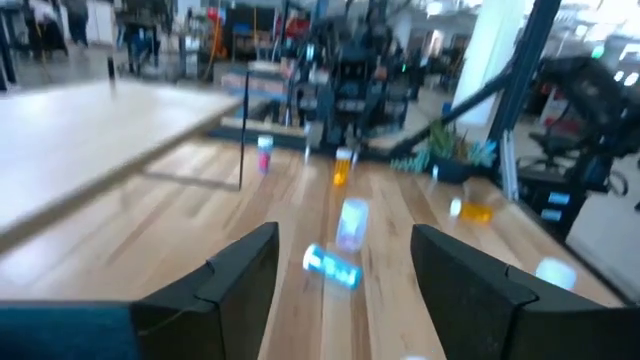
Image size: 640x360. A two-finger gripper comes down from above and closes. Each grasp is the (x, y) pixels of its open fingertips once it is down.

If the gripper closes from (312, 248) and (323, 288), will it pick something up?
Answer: Yes

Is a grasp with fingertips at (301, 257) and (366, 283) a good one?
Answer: Yes

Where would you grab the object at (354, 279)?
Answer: [[300, 259], [363, 286]]

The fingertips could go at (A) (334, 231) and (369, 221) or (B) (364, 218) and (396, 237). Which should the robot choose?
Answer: A

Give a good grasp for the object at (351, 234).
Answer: [[324, 228], [378, 224]]

